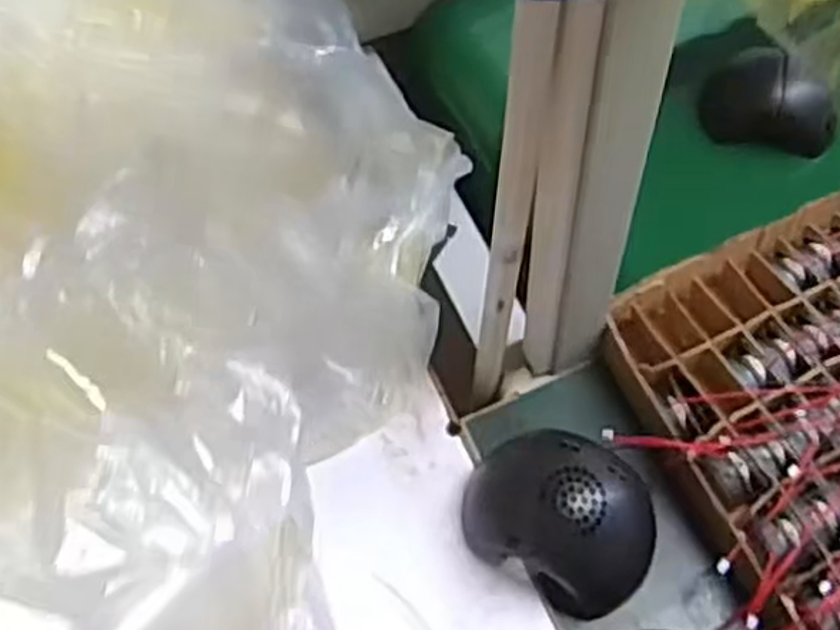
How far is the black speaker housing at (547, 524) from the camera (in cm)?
64.6
